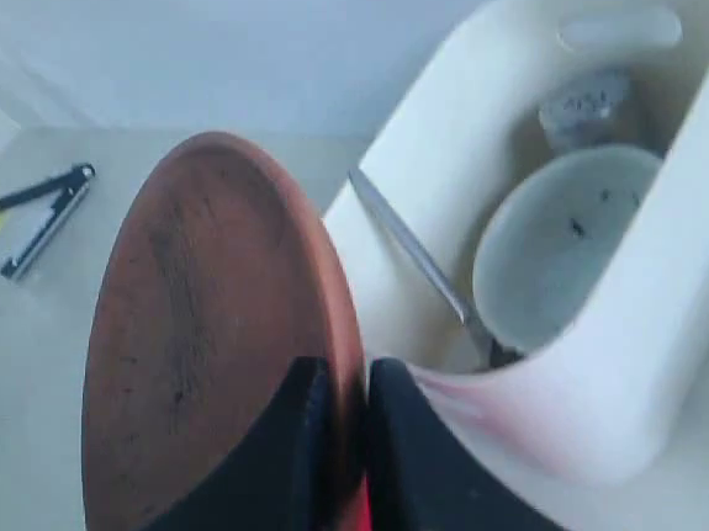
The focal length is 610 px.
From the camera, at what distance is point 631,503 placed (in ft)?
1.05

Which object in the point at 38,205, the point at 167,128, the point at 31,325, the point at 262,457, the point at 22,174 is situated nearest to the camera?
the point at 262,457

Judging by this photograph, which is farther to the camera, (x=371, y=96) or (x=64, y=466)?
(x=64, y=466)

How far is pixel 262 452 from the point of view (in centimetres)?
8.2

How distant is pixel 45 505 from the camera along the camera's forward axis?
662 millimetres

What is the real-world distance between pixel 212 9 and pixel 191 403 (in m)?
0.56

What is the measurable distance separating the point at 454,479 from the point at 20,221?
1309 mm

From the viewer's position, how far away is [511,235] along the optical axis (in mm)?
388

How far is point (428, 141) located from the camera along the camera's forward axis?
0.40 meters

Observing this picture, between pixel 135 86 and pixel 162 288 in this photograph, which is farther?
pixel 135 86

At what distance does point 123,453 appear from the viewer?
7.27 inches

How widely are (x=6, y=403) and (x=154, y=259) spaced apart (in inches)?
31.39

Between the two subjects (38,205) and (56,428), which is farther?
(38,205)

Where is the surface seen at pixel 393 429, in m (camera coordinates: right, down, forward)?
(0.005, 0.022, 0.084)

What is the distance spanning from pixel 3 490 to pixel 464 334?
1.996ft

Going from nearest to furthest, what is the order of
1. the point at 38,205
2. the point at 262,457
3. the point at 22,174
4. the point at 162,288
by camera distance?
the point at 262,457 → the point at 162,288 → the point at 38,205 → the point at 22,174

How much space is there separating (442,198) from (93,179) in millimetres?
925

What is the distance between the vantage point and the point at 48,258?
1.05 meters

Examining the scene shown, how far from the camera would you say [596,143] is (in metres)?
0.36

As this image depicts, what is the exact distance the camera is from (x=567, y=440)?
10.86 inches

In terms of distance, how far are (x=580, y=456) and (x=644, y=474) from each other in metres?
0.06

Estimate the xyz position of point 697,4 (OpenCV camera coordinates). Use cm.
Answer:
(17.8, -13.6, 31.4)

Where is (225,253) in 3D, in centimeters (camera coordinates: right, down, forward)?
(-3.4, -0.3, 16.1)
